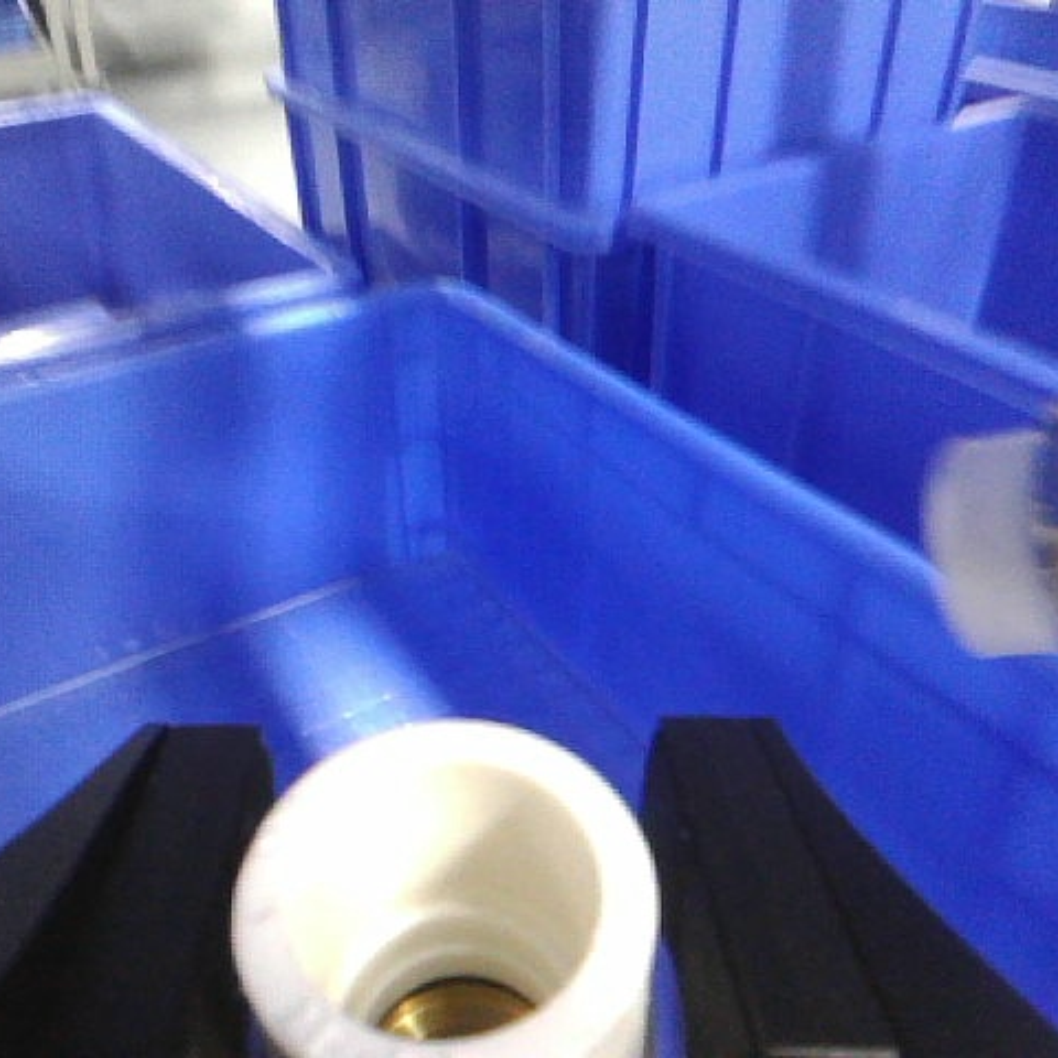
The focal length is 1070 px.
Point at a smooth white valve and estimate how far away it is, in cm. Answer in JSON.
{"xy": [448, 887], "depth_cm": 10.8}
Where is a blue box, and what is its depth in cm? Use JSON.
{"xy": [325, 523], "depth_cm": 55.1}
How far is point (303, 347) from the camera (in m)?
0.507
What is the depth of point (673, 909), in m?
0.091
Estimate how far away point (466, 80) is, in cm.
64.1
